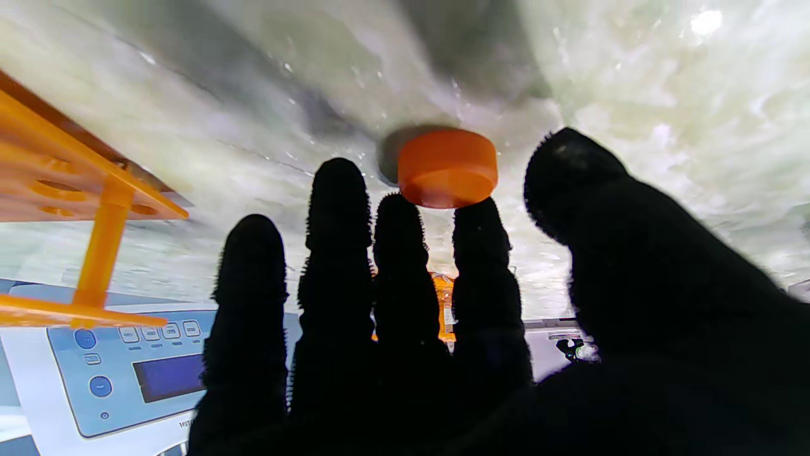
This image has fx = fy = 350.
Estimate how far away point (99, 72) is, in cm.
8.3
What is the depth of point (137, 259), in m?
0.252
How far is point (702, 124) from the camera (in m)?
0.106
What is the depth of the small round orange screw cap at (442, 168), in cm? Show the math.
True span ≈ 3.2 cm
Edge pixels: (397, 171), (496, 166)
Span in pixels = √((496 - 397)² + (171 - 166)²) = 99 px
Distance from the camera = focal length × true span / span in pixels = 350 × 3.2 / 99 = 11.3 cm
